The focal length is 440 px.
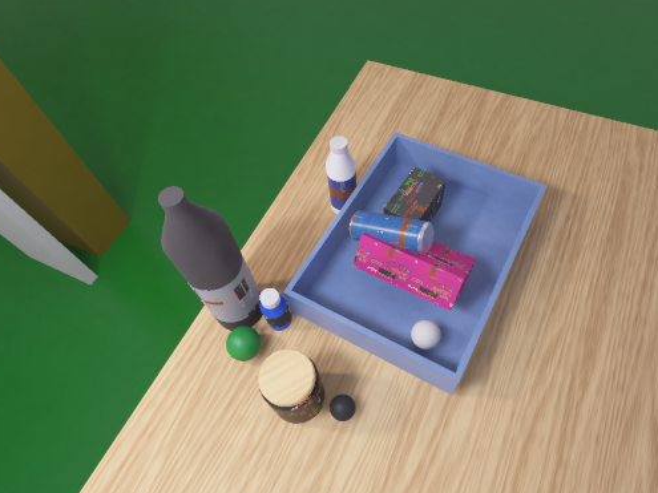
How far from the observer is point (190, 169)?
2212 millimetres

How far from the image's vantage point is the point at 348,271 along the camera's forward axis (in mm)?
805

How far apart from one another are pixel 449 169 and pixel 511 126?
0.715 ft

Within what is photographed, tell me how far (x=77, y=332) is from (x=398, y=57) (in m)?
2.108

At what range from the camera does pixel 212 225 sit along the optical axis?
57.0 centimetres

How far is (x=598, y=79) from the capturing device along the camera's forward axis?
2318 mm

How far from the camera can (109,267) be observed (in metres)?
1.941

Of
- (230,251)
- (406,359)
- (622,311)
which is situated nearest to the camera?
(230,251)

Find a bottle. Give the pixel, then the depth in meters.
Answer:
[209, 259], 0.576 meters

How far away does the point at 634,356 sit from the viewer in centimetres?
68.0

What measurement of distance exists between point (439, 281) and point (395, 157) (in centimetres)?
33.9

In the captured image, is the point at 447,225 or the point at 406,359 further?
the point at 447,225

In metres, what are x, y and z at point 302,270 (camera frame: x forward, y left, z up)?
(0.732, 0.043, -0.040)

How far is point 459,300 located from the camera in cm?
75.5

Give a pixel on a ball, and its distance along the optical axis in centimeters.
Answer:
[342, 407], 64.1 centimeters

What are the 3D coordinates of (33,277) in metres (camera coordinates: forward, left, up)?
(1.949, 1.264, -0.134)

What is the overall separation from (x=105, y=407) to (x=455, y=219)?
4.747ft

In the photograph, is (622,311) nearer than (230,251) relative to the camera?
No

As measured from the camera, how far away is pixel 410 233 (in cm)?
68.8
